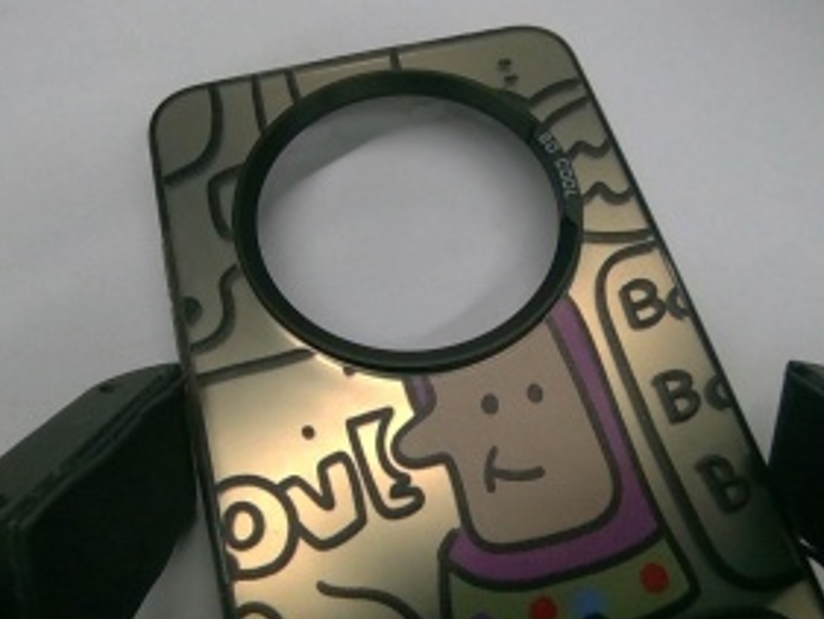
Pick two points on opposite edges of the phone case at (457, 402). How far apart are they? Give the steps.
Actual size: about 7.7 cm
Edge pixels: (200, 447), (714, 359)
Size in the image = sqrt((714 - 200)^2 + (447 - 359)^2) = 521 px
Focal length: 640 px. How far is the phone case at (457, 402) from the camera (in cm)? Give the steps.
Distance = focal length * actual size / size in the image = 640 * 7.7 / 521 = 9.5 cm
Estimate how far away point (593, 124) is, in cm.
11.2
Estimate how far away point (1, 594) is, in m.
0.053
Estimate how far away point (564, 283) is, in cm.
10.1
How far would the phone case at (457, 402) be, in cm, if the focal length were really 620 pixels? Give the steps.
Distance = focal length * actual size / size in the image = 620 * 7.7 / 521 = 9.2 cm
